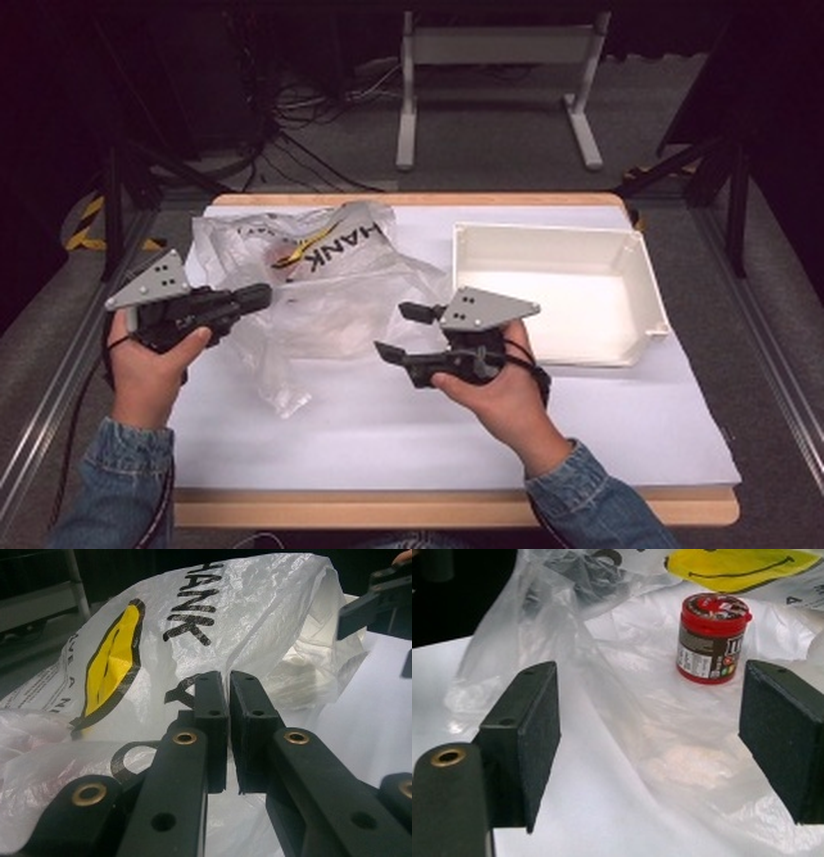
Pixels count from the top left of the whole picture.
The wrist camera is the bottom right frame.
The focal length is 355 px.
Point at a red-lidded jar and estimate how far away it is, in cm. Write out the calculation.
Pixel: (713, 639)
Edges: (680, 635), (742, 641)
Size in pixels = sqrt((742 - 680)^2 + (641 - 635)^2) = 62 px
Real size: about 6.0 cm
Distance = focal length * real size / size in pixels = 355 * 6.0 / 62 = 34.4 cm
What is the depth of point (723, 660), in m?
0.350
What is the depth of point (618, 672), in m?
0.375
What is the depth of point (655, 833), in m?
0.238
